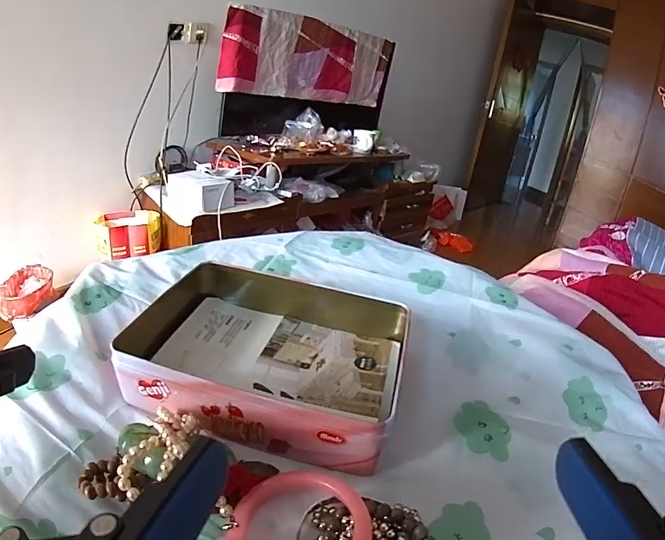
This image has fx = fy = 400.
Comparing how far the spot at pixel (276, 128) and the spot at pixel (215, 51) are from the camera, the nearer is the spot at pixel (215, 51).
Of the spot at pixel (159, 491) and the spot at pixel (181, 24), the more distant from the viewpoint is the spot at pixel (181, 24).
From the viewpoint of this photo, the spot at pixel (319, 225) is 1.72 metres away.
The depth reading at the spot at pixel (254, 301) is 0.37 metres.
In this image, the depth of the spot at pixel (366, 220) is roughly 1.90 metres.
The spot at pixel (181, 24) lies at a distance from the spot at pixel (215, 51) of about 0.20 metres.
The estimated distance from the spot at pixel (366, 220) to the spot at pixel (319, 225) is 0.28 metres.
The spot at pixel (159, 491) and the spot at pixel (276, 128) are 1.70 metres apart.
